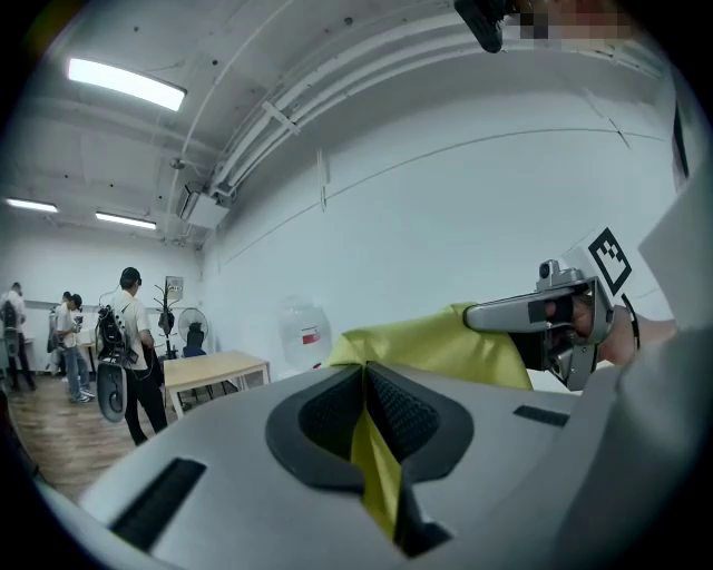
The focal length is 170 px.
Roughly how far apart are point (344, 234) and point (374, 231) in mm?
233

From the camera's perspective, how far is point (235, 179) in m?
1.49

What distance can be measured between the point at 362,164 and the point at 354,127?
0.52 m

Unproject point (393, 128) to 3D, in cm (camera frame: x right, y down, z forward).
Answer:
(27.7, -119.3, 101.1)

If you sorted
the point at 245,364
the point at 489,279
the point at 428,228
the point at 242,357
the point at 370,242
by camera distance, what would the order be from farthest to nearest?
1. the point at 242,357
2. the point at 245,364
3. the point at 370,242
4. the point at 428,228
5. the point at 489,279

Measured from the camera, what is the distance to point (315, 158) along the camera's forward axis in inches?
55.84

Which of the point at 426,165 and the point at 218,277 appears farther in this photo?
the point at 218,277

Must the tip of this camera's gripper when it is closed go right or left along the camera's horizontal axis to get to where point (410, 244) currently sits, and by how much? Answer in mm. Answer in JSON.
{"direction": "right", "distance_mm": 291}

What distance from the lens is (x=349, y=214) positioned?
115.2 centimetres

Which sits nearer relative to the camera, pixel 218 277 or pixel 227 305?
pixel 227 305

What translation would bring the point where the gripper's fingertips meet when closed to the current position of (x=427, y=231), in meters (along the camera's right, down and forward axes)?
(0.377, -0.341, 0.762)

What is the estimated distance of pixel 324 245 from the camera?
1.25 meters

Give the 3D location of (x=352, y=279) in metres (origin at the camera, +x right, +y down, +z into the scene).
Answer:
(-0.035, -0.018, 1.099)

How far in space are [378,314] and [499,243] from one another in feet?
2.50

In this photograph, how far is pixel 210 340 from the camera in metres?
2.80

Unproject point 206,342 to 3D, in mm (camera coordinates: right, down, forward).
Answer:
(-3463, 1372, 2960)

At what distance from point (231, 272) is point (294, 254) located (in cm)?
158.1

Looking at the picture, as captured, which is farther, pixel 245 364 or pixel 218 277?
pixel 218 277

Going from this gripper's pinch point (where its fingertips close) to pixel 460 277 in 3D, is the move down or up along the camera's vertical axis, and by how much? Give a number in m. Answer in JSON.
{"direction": "up", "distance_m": 0.078}

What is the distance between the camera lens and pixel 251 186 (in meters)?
2.16

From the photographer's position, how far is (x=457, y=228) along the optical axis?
2.588ft

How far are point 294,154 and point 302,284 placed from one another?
1.59m

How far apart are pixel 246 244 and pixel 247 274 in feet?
1.42

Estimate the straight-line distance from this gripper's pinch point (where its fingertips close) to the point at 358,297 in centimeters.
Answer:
96.0

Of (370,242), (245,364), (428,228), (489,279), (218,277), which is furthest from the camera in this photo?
(218,277)

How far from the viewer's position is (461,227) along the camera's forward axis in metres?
0.78

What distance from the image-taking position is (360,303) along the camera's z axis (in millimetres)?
1058
